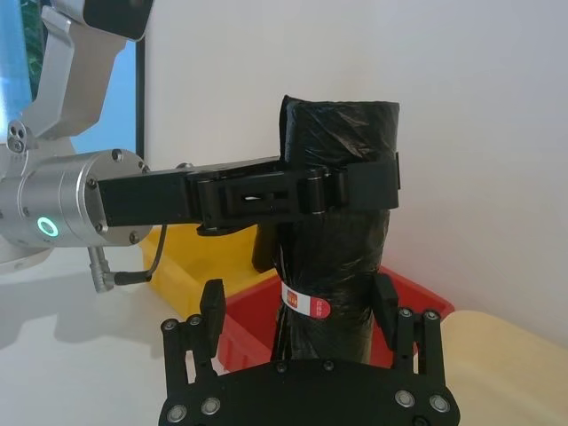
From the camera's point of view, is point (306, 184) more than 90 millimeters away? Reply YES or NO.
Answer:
YES
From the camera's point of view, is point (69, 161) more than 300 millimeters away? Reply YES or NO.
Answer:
NO
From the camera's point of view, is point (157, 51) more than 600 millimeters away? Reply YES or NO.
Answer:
YES
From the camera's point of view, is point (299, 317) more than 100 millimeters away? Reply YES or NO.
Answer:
YES
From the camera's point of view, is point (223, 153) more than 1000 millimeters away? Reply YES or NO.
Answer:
NO
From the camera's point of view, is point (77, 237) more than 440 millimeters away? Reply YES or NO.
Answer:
NO
